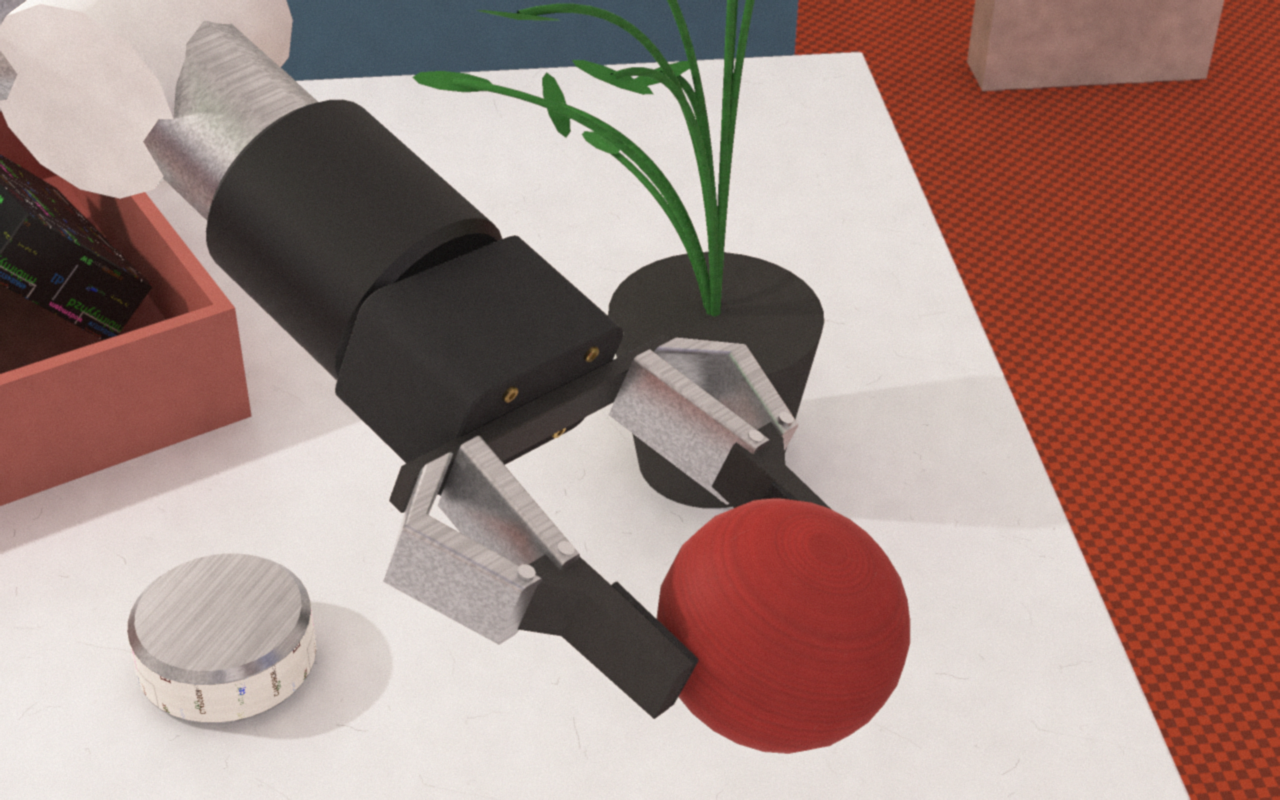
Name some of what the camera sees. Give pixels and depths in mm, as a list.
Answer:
- can (222, 638): 876 mm

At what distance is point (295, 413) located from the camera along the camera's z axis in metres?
1.06

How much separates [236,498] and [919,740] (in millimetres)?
379

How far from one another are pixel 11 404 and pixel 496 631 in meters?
0.56

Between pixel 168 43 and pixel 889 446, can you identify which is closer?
pixel 168 43

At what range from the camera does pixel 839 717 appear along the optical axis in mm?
483

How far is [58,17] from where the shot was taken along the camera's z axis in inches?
21.97

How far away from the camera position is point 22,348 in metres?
1.10

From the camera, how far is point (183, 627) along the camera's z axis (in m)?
0.88

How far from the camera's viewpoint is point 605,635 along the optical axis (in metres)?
0.49

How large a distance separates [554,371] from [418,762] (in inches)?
15.07

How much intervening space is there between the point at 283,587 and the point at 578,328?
40.7cm

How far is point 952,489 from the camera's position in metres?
1.01

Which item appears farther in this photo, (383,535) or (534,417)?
(383,535)

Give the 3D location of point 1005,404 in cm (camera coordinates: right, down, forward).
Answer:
(20.6, 0.3, 107.1)

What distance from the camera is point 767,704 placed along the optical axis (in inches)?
18.78

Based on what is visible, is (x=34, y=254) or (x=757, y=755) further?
(x=34, y=254)

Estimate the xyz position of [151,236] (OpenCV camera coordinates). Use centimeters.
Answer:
(-27.8, -9.3, 108.0)
